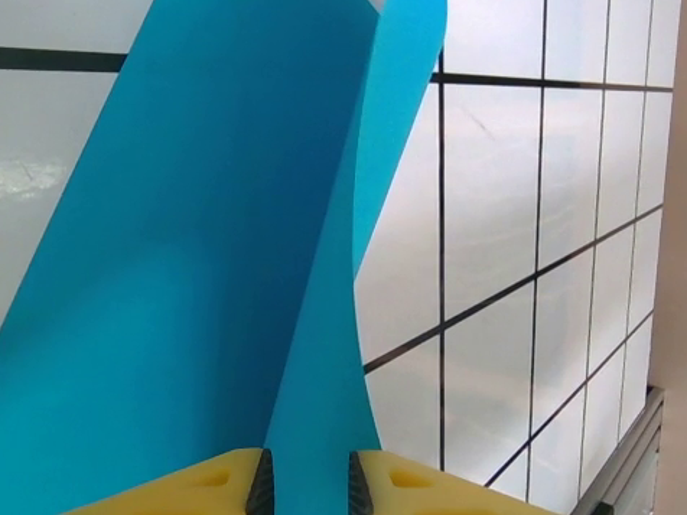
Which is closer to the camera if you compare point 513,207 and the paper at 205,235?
The paper at 205,235, by the look of it.
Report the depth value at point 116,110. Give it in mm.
121 millimetres.
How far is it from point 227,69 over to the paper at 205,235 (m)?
roughly 0.042 metres
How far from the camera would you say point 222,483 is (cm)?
It's 7.7 centimetres away.
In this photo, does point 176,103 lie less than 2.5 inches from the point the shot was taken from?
No.
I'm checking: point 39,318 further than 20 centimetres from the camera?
No.
